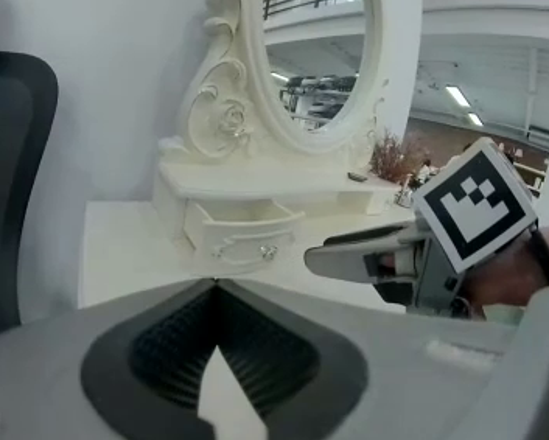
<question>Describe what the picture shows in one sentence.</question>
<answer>A wrist or hand-held gripper camera looks toward a white ornate vanity with an oval mirror and an open drawer, with a black chair back at the left and a device bearing a black-and-white square marker at the right.</answer>
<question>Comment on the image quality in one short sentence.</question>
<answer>The image is somewhat soft and low in resolution, but the main objects are still clear.</answer>
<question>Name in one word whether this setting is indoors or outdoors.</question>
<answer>Indoors</answer>
<question>Is point (400, 237) farther from the camera than the drawer seen at (240, 227)? True or false?</question>
<answer>false</answer>
